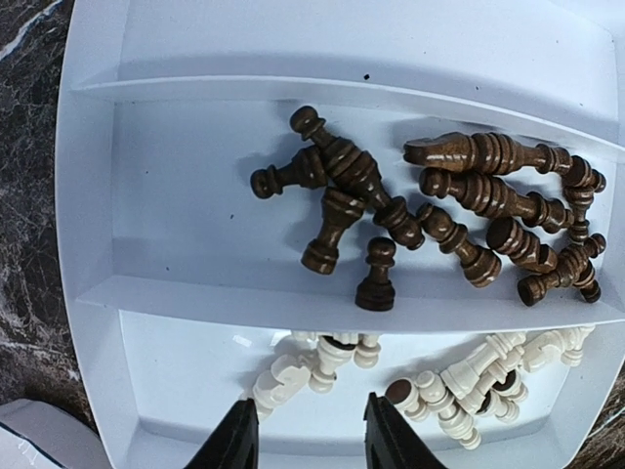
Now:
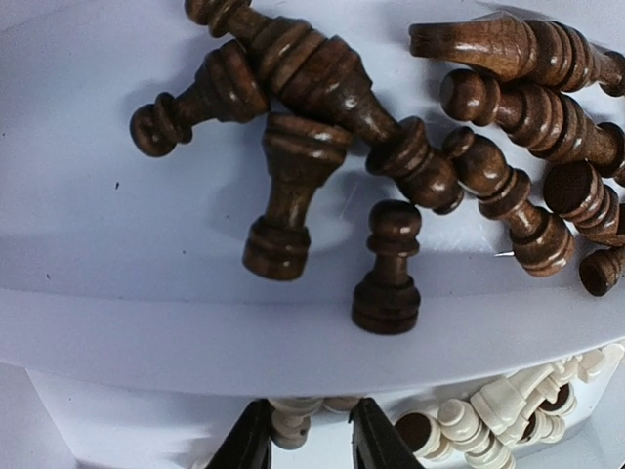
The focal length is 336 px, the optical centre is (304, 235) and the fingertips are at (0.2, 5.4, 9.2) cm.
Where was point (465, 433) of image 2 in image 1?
[435, 396]
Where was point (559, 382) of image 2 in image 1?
[506, 368]
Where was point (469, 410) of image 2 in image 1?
[438, 379]
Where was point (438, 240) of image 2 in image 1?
[417, 262]
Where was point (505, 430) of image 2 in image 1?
[464, 397]
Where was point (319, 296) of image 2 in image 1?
[338, 289]
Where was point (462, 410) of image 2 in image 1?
[432, 378]
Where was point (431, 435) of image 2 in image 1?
[410, 393]
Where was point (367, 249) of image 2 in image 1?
[366, 262]
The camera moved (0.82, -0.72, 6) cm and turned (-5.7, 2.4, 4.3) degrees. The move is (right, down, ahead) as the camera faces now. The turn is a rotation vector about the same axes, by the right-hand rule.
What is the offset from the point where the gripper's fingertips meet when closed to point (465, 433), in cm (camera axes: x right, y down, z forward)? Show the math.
In image 1: (435, 396)
Lens distortion: too large to triangulate
Depth: about 8.7 cm
Right of the camera: about 5.2 cm
Down from the camera: about 6.4 cm
Offset = (right, down, depth) - fingertips = (5.2, 6.4, 8.7) - (0.2, 5.4, 9.2) = (5.0, 1.0, -0.5) cm
Between the fingers? maybe
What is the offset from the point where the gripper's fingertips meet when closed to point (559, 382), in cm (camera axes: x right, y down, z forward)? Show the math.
In image 1: (506, 368)
Lens distortion: too large to triangulate
Depth: about 8.7 cm
Right of the camera: about 9.0 cm
Down from the camera: about 5.2 cm
Offset = (right, down, depth) - fingertips = (9.0, 5.2, 8.7) - (0.2, 5.4, 9.2) = (8.8, -0.2, -0.5) cm
Between the fingers? no
